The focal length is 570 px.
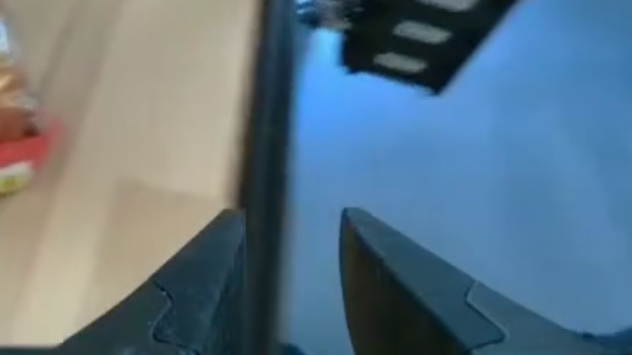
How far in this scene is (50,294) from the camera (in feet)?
0.680

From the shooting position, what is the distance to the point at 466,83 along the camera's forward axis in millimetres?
1680

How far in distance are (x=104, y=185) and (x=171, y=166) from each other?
31mm

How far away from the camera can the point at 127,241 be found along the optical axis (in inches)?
8.99

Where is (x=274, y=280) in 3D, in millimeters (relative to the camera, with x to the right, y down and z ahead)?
(-18, 42, 238)

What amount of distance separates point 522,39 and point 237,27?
1.767 meters

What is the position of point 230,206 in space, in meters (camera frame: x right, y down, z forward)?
(-0.039, 0.013, 0.256)

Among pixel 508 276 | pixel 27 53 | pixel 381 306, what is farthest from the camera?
pixel 508 276

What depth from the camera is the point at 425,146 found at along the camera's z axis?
1490 mm

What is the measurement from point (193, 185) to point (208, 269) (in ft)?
0.592

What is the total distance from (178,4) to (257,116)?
3.36 inches

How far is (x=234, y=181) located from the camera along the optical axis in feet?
0.861

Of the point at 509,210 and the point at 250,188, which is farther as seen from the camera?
the point at 509,210

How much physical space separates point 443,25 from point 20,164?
0.420 m

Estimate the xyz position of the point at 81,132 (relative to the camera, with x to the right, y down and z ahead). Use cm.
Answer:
(-10.6, -2.0, 24.4)

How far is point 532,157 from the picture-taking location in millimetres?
1608

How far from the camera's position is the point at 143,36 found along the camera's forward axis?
286 mm

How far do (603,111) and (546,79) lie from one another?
0.190 meters

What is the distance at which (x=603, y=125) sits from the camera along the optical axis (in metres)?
1.801

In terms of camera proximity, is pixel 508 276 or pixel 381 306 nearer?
pixel 381 306

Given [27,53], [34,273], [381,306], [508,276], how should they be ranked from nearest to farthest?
1. [381,306]
2. [34,273]
3. [27,53]
4. [508,276]

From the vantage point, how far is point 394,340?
0.265ft

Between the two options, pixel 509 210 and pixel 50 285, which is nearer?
pixel 50 285
